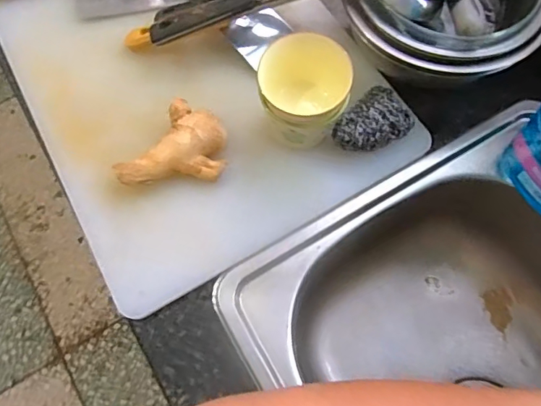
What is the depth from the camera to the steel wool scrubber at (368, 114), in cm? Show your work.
Edges: (337, 146), (399, 96)
True span across the view ≈ 8.1 cm
Apparent span = √((399 - 337)² + (146 - 96)²) = 80 px
Focal length ≈ 500 px
Depth = focal length × true span / apparent span = 500 × 8.1 / 80 = 50.6 cm
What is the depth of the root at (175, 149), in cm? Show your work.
Edges: (114, 166), (224, 166)
True span across the view ≈ 11.1 cm
Apparent span = 224 - 114 = 110 px
Depth = focal length × true span / apparent span = 500 × 11.1 / 110 = 50.5 cm
